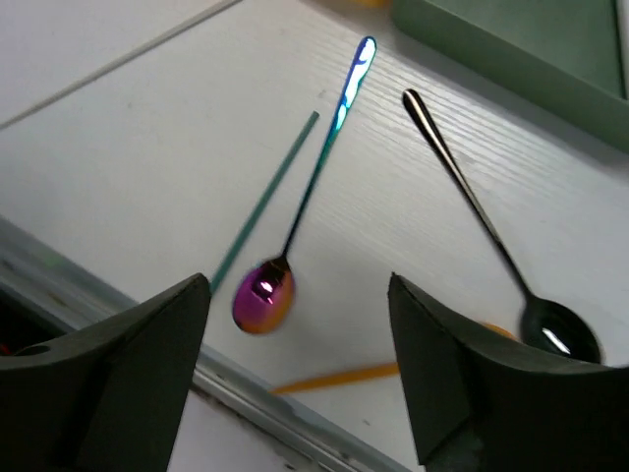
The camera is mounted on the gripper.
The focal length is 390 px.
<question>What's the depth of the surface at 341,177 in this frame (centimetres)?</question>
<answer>25.9 centimetres.</answer>
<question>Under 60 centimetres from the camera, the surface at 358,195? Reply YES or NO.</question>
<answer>YES.</answer>
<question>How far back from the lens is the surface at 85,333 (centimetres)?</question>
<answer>8.8 centimetres.</answer>
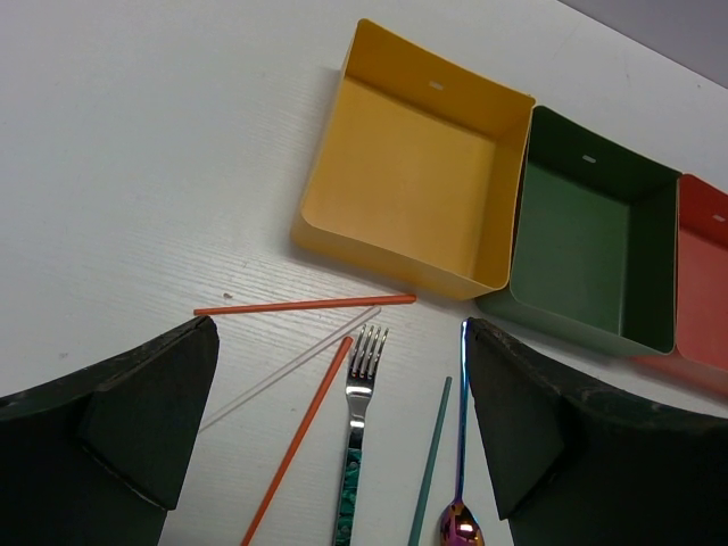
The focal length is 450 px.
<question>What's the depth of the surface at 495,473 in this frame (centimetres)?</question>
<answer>11.7 centimetres.</answer>
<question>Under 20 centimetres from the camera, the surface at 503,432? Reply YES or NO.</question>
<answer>YES.</answer>
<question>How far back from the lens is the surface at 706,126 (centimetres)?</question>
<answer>60.0 centimetres.</answer>
